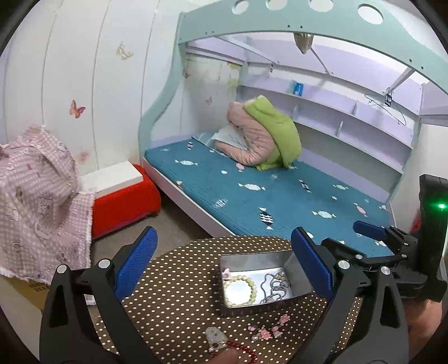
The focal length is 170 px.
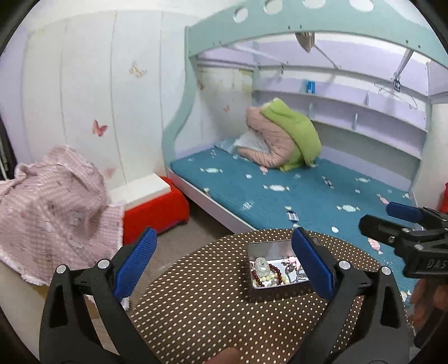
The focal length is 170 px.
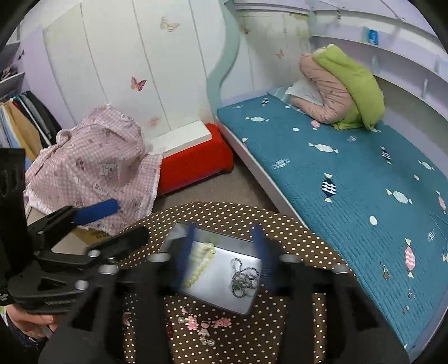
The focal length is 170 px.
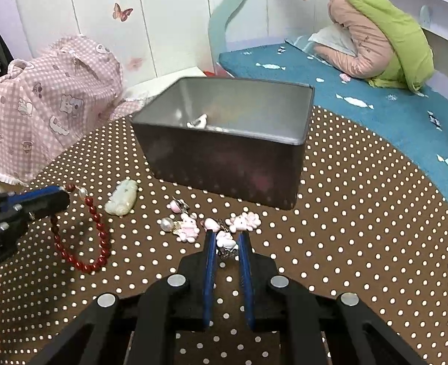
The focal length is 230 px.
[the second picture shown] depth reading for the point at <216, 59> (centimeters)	130.7
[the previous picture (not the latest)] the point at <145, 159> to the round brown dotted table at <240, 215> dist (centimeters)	102.1
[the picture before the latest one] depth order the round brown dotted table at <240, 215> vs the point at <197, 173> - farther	point at <197, 173>
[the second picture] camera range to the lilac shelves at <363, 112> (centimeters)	101.7
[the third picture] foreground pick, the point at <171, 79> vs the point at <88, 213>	point at <88, 213>
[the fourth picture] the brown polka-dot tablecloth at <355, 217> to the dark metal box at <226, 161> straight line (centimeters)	11.7
